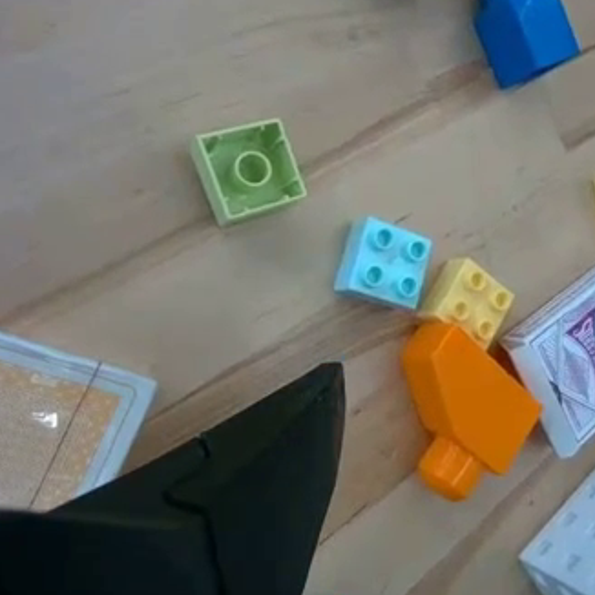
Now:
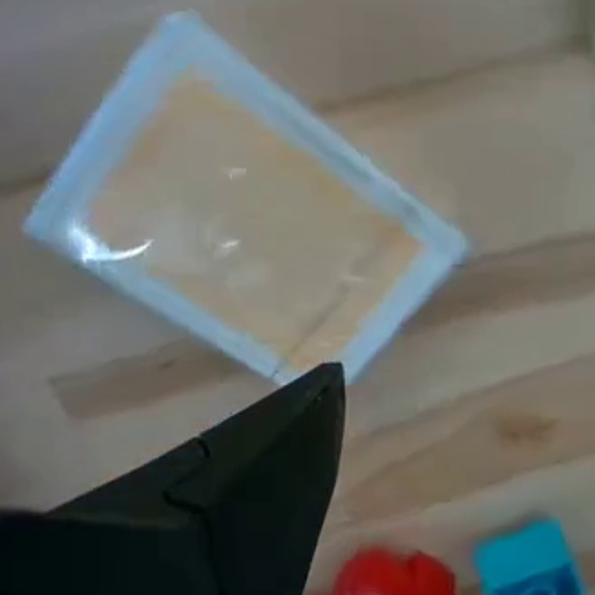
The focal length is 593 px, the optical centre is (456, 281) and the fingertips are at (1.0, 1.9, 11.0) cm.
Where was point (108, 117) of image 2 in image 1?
out of view
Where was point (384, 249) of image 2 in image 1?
[81, 410]
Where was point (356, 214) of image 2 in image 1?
[41, 391]
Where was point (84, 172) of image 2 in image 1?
out of view
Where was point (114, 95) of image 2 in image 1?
out of view
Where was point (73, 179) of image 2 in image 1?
out of view
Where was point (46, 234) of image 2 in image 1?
out of view
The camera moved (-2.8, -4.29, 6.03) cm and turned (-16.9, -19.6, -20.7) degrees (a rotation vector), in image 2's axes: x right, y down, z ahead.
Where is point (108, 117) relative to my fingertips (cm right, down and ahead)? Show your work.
Same point in image 1: out of view, so can't triangulate
Depth: about 14.0 cm
Right of the camera = (x - centre x) * depth / focal length = (108 - 456) * 14.0 / 593 = -8.2 cm
Down from the camera = (y - centre y) * depth / focal length = (117 - 281) * 14.0 / 593 = -3.9 cm
Offset = (right, down, depth) - fingertips = (-8.2, -3.9, 14.0) - (1.0, 1.9, 11.0) = (-9.2, -5.8, 3.0) cm
Would closing now pinch that exact spot? no
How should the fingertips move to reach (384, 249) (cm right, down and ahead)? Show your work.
Same point in image 1: (81, 410)
Lens distortion: small
Without the rotation = (81, 410) rotated by (16.9, 19.6, 20.7) degrees = (329, 141)
Disparity in y = 141 - 249 = -108 px
Pixels from centre = 141 - 281 = -140 px
Depth = (focal length * move down - pixels from centre * move ahead) / disparity = (593 * (-4.29) - (-140) * 6.03) / (-108) = (-2543.97 - (-844.2)) / (-108) = -1699.77 / (-108) = 15.7 cm
Right of the camera = (x - centre x) * depth / focal length = (384 - 456) * 15.7 / 593 = -1.9 cm
Down from the camera = (y - centre y) * depth / focal length = (249 - 281) * 15.7 / 593 = -0.8 cm
Offset = (right, down, depth) - fingertips = (-1.9, -0.8, 15.7) - (1.0, 1.9, 11.0) = (-2.9, -2.7, 4.7) cm
Would closing now pinch that exact spot? no
